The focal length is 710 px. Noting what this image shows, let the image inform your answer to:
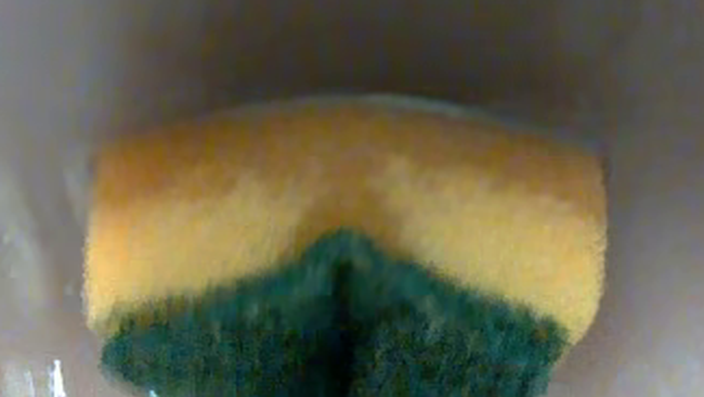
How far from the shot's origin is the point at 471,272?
0.292 feet

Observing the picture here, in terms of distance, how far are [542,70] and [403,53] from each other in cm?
1.7

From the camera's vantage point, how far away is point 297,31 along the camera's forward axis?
0.082m

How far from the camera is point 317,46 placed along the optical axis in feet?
0.270

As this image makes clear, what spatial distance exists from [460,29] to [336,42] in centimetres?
1.4

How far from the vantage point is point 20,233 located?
0.292 feet

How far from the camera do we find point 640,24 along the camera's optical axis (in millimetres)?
82

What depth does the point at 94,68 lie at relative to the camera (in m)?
0.082

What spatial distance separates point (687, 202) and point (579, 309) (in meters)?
0.019

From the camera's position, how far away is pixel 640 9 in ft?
0.268

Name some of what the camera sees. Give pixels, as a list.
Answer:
- sponge (345, 252)

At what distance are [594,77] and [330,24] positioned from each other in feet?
0.105

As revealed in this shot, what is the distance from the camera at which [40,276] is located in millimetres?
91

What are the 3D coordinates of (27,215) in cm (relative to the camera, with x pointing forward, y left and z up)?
(8.8, 4.1, -0.2)

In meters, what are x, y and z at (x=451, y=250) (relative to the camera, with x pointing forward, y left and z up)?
(0.089, -0.013, -0.007)
